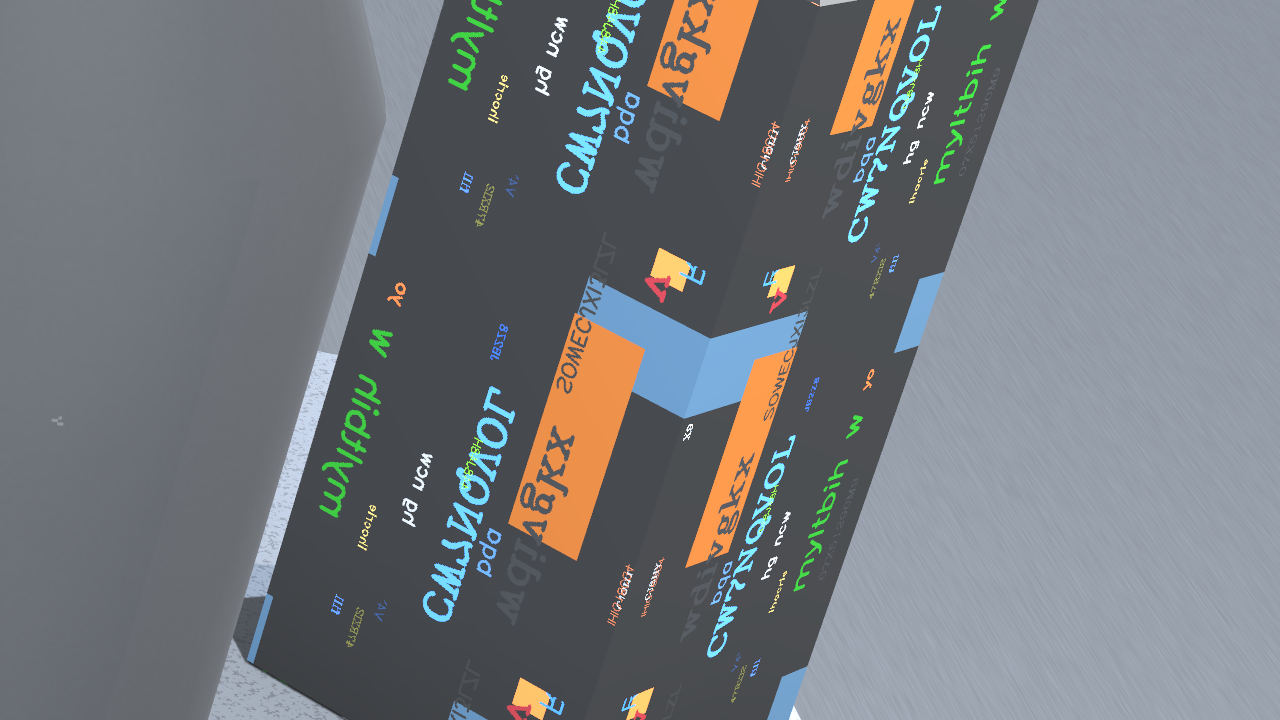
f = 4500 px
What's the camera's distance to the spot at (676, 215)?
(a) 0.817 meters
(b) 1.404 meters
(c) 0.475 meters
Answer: a
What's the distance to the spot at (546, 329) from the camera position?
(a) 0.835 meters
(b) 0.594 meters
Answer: a
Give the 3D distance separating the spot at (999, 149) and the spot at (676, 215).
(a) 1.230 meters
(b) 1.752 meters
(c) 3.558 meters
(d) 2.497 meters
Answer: c
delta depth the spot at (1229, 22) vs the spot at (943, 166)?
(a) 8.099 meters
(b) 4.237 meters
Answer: b
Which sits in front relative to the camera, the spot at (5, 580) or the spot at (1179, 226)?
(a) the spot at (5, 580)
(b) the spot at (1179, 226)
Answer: a
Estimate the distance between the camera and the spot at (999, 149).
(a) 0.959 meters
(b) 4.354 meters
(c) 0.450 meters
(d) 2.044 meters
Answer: b
